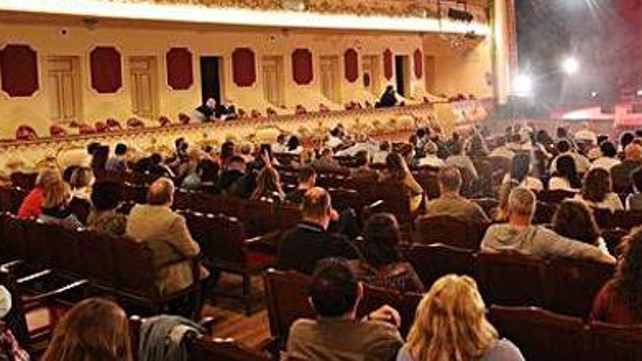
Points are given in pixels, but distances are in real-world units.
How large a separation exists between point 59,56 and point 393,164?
8.85 metres

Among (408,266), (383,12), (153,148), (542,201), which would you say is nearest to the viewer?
(408,266)

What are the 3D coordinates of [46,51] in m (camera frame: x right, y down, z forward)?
(-4.91, -2.44, 12.86)

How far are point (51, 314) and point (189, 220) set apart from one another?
126 cm

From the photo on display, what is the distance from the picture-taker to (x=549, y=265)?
3.34 meters

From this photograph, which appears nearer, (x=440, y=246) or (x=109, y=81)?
(x=440, y=246)

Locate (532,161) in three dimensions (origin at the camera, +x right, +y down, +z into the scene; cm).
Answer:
(234, -20, 684)

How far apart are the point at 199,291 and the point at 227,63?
1147cm

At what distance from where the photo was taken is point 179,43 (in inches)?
584

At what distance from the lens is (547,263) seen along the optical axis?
334 centimetres

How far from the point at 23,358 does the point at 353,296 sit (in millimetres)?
1215

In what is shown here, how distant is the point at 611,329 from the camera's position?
2443mm

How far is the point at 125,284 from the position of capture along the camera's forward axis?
4729 mm

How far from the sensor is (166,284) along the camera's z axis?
15.4ft

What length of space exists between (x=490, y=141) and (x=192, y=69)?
280 inches

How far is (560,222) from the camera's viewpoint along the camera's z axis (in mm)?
3563

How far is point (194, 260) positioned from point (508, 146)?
16.0 feet

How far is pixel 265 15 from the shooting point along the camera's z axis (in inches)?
567

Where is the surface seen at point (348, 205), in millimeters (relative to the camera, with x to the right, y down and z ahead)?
(314, 236, 6492)

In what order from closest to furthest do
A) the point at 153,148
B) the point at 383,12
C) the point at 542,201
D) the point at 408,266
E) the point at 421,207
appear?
the point at 408,266 < the point at 542,201 < the point at 421,207 < the point at 153,148 < the point at 383,12

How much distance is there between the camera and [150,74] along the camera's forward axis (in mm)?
14577

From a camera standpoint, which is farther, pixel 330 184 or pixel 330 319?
pixel 330 184
